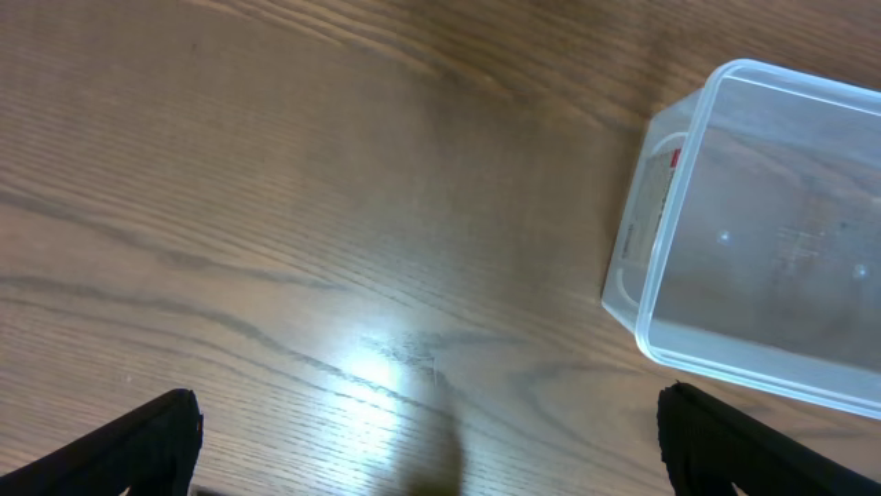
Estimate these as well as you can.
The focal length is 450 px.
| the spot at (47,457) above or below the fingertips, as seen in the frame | below |
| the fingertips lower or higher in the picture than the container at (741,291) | lower |
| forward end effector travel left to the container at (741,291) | 9.5 inches |
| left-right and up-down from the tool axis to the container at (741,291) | right: 9.6 inches, down: 4.7 inches |
